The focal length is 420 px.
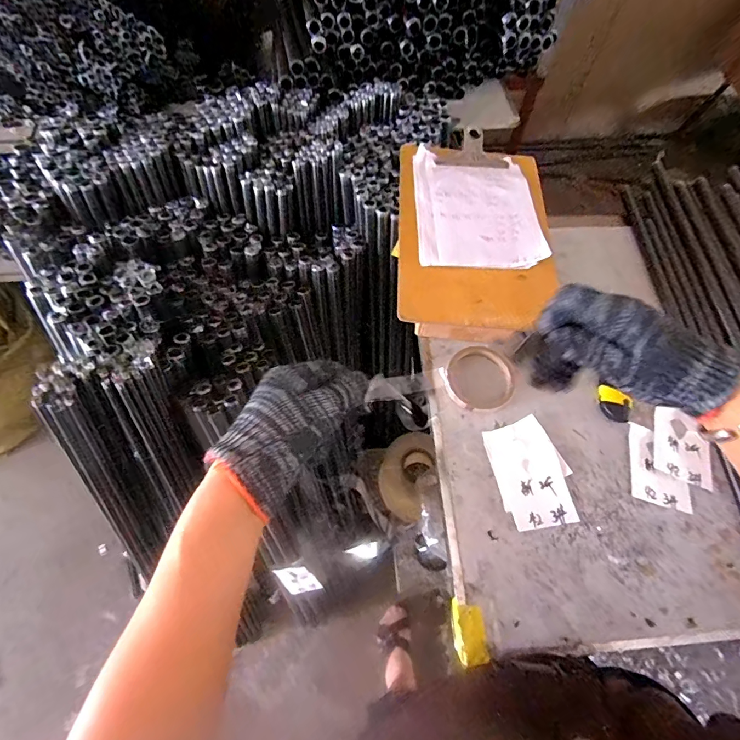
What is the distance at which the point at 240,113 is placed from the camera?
0.70 m

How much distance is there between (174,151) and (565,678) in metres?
0.89

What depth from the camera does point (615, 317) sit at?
0.982 ft

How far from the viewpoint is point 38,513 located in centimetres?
124.6

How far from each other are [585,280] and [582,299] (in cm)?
40.2

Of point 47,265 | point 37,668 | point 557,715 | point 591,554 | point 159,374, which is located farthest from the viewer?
point 37,668

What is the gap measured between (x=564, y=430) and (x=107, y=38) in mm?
904

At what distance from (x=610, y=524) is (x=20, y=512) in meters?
1.53

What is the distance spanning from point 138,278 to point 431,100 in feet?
1.92

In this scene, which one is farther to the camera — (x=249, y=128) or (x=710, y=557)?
(x=249, y=128)

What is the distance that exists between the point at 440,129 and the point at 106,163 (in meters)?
0.55

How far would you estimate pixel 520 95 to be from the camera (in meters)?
0.89

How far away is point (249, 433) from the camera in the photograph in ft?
0.90

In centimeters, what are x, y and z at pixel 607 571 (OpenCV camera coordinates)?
(26.9, 22.9, 47.7)

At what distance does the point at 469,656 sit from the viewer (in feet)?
1.42

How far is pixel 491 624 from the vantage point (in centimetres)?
44.8

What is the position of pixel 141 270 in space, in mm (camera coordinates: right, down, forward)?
(-349, -152, 644)

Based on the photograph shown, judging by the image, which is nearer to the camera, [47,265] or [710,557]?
[710,557]

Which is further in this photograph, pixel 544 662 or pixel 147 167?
pixel 147 167

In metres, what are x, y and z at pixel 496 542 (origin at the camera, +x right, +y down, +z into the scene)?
(0.146, 0.199, 0.485)

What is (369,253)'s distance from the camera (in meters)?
0.74

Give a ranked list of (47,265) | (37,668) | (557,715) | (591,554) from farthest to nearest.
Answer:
(37,668) → (47,265) → (591,554) → (557,715)

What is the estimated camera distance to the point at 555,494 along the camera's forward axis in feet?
1.67
